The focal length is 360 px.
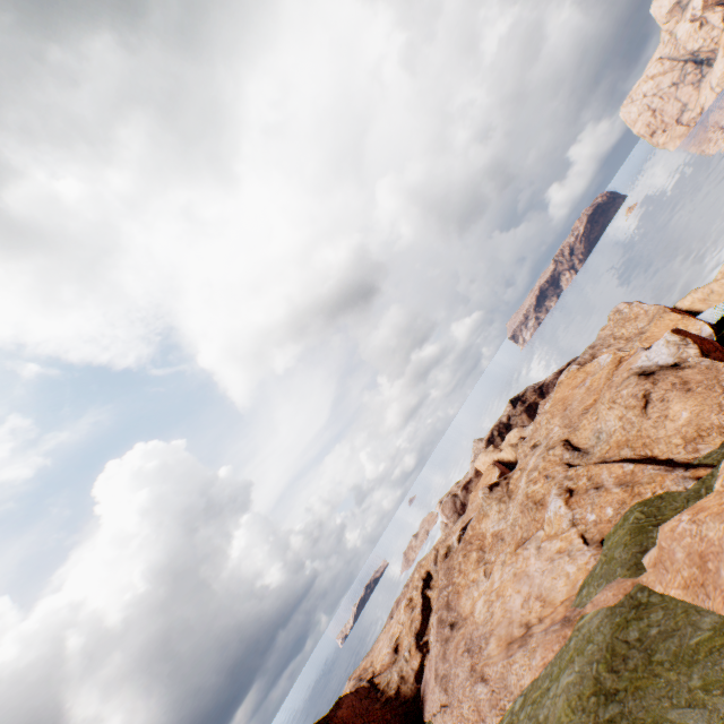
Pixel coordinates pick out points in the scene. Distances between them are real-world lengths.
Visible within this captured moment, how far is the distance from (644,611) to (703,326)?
43027 millimetres

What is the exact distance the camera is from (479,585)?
37.2 meters

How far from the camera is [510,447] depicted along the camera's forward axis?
2867 inches

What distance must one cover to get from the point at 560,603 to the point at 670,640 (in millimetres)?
11251

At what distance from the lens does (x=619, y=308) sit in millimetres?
60312

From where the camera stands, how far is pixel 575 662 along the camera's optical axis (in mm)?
15055

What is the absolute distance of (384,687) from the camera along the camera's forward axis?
153ft

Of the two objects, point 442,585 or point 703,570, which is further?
point 442,585

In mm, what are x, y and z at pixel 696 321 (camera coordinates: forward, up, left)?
(43469, 4822, -40141)

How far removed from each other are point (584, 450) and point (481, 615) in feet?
53.6

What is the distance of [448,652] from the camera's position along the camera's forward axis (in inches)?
1261

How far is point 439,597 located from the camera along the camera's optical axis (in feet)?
140

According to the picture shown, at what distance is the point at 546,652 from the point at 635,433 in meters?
17.2

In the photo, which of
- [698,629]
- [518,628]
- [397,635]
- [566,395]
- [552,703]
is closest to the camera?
[698,629]

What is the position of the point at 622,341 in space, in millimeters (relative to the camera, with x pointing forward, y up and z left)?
(55969, 3236, -40315)

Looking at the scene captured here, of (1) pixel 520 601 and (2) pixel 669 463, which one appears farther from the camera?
(1) pixel 520 601

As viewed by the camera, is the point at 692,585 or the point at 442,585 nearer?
the point at 692,585

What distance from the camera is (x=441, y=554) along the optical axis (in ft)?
179

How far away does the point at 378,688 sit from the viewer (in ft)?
158

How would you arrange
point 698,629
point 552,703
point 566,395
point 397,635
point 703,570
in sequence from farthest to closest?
1. point 397,635
2. point 566,395
3. point 552,703
4. point 703,570
5. point 698,629

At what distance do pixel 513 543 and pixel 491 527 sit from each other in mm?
9991

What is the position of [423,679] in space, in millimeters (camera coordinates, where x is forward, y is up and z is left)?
(41406, -36295, -7052)

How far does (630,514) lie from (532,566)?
9043mm
